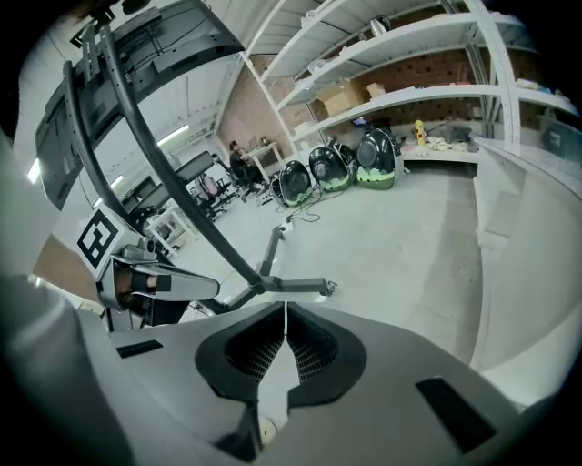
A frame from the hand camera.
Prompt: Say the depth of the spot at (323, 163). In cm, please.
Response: 101.6 centimeters

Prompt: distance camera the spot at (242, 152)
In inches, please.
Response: 99.8 inches

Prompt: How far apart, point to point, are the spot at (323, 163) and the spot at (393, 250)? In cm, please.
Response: 83.3 centimeters

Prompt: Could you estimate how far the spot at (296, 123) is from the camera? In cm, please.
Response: 196.9 centimeters

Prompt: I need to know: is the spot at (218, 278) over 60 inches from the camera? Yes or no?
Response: no

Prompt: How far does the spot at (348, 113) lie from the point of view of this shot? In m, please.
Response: 0.850 meters

